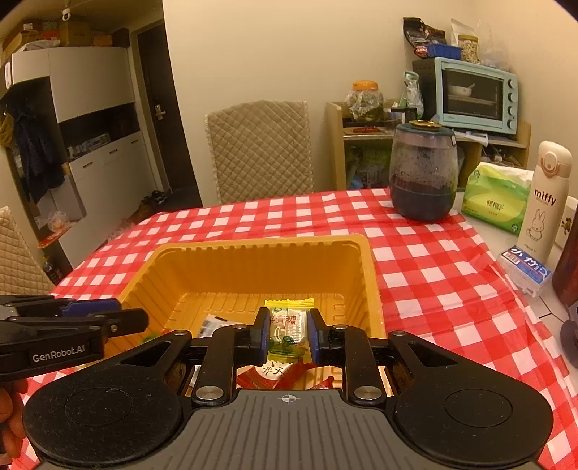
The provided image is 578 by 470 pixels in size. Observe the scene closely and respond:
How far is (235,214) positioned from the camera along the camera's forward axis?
0.541m

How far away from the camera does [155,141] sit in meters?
2.719

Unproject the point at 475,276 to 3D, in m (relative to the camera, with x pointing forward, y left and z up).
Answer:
(0.293, -0.247, -0.036)

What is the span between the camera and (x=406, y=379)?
0.213ft

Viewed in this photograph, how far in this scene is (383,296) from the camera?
11.77 inches

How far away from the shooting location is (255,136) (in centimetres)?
103.6

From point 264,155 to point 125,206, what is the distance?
2.011 m

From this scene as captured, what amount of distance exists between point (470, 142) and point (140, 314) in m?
1.193

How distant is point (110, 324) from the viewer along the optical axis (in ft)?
0.493

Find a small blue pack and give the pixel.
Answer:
[526, 269]

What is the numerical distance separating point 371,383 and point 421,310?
9.83 inches

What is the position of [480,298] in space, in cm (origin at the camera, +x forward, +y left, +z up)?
(26.2, -23.1, -5.9)

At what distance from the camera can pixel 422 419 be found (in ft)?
0.145

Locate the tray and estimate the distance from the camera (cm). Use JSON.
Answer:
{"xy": [369, 275], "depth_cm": 24.0}

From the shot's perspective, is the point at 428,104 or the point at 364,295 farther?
the point at 428,104

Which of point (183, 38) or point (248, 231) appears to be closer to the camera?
point (248, 231)

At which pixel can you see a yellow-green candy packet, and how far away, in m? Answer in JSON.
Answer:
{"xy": [288, 324], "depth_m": 0.127}

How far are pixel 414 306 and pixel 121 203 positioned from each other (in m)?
2.735

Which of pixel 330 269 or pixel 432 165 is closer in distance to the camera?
pixel 330 269

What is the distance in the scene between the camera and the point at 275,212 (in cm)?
52.6
